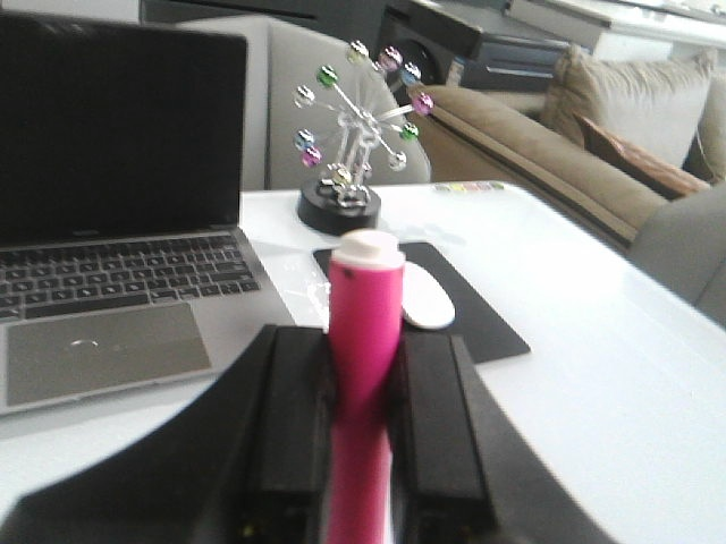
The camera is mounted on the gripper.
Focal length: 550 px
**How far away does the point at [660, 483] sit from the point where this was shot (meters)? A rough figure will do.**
0.45 m

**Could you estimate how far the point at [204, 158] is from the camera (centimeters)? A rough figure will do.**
58 cm

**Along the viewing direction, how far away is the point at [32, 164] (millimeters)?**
505 mm

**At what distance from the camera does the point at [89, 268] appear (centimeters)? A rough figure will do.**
51 cm

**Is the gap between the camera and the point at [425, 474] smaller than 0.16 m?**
yes

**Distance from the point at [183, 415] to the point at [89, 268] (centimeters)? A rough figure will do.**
49 cm

